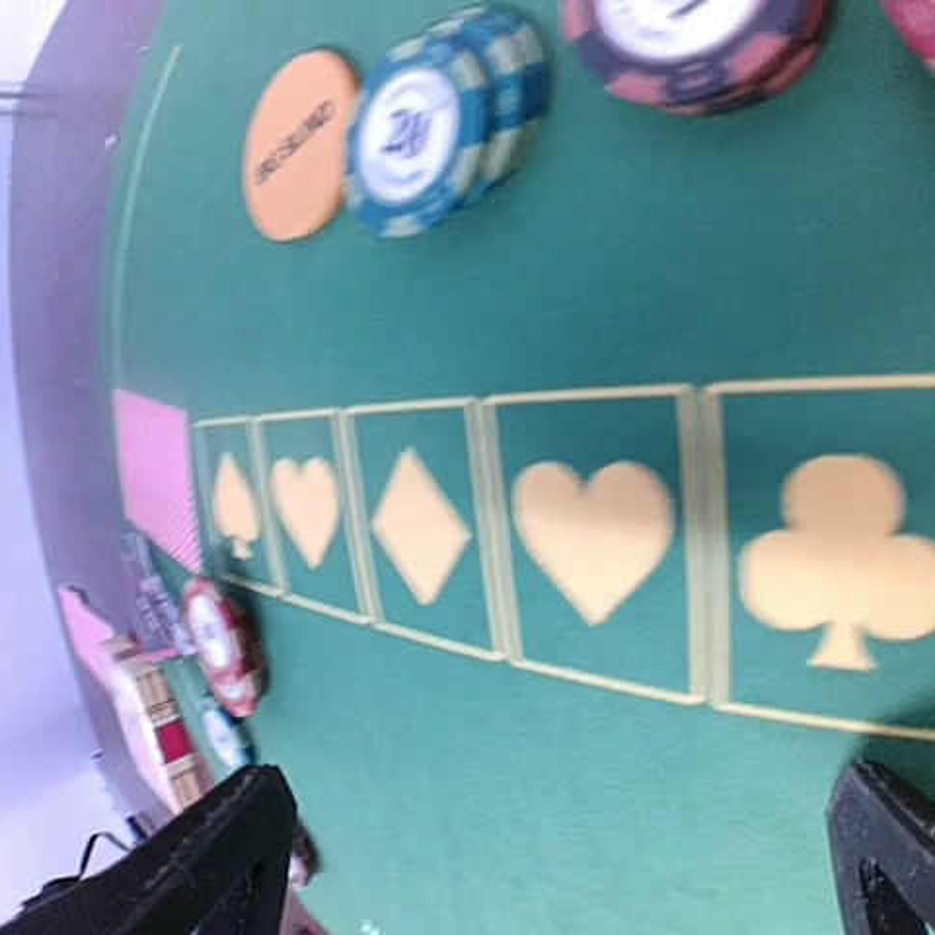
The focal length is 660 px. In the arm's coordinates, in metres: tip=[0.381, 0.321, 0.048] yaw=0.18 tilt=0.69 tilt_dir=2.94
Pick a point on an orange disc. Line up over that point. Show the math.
Orange disc: pixel (297, 135)
Where the gripper would land: (659, 731)
Offset right in the image ≈ -0.094 m
Offset up in the image ≈ 0.127 m
Image right, in the arm's axes = (cos(yaw), sin(yaw)) = (cos(0.18), sin(0.18)) = (0.984, 0.179)
Image up, in the arm's axes = (-sin(yaw), cos(yaw)) = (-0.179, 0.984)
Move = offset right * image right + offset up * image up = -0.094 * (0.984, 0.179) + 0.127 * (-0.179, 0.984) = (-0.115, 0.108) m
New position = tip + move = (0.381, 0.321) + (-0.115, 0.108) = (0.266, 0.429) m
Distance to move = sqrt((-0.115)^2 + 0.108^2) = 0.158 m
Lined up already (within 0.02 m)? 0.158 >= 0.02, so no
